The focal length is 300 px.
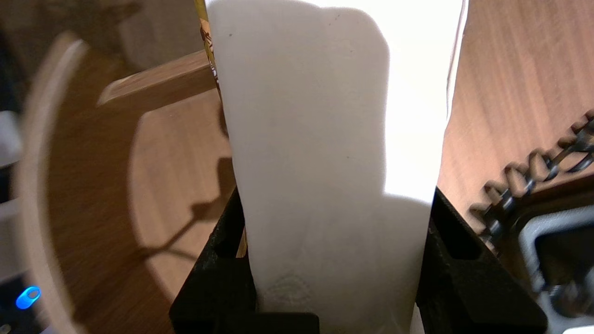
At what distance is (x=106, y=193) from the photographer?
0.873 ft

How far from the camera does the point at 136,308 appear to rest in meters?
0.263

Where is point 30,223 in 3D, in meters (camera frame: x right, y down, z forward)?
(-0.194, 0.040, 0.213)

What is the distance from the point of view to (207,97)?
11.34 inches

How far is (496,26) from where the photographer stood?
0.191 m

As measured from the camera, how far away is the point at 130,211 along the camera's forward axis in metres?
0.286

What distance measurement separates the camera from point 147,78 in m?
0.245

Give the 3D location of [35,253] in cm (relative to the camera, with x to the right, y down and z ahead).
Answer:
(-19.0, 6.2, 21.2)

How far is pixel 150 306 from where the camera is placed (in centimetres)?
27.6

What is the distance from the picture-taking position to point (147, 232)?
0.289 m

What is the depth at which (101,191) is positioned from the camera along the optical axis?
26.2cm

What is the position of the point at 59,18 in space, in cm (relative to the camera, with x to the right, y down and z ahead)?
(-24.6, -15.3, 30.2)
